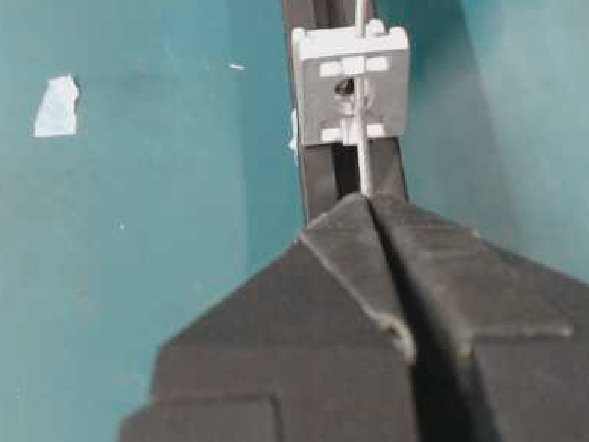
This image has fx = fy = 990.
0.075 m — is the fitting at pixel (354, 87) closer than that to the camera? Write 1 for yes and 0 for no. 0
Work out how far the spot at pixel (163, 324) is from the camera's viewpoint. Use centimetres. 21.5 cm
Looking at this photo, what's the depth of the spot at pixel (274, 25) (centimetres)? 25.8 cm
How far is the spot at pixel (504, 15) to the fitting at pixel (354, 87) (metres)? 0.092 m
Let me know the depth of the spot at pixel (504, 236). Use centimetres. 22.1 cm
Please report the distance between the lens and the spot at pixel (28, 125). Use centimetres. 24.5 cm
